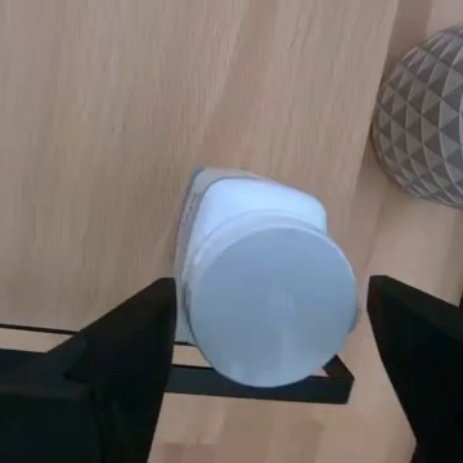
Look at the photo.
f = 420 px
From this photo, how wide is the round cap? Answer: 3.8 centimeters
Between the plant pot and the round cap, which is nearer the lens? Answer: the round cap
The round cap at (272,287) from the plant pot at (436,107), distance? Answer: 20.5 centimeters
